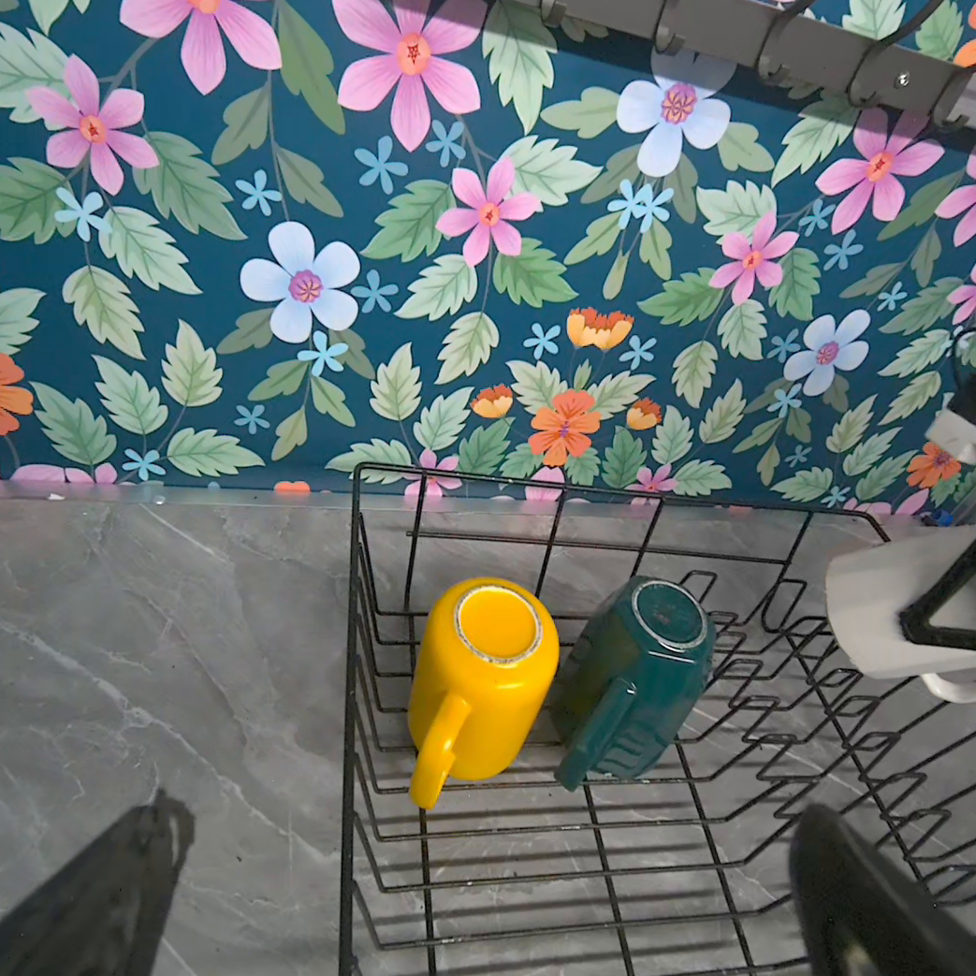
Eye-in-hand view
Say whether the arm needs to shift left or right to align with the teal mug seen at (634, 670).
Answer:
Right
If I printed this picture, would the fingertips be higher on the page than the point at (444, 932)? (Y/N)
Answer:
Y
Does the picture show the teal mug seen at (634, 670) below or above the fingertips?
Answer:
Above
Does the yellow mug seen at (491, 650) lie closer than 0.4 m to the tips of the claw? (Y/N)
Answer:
Y
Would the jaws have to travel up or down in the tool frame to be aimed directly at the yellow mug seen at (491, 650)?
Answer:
Down
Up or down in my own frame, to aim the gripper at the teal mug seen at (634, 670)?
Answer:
Down
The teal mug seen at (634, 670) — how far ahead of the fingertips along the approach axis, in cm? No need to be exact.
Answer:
22 cm
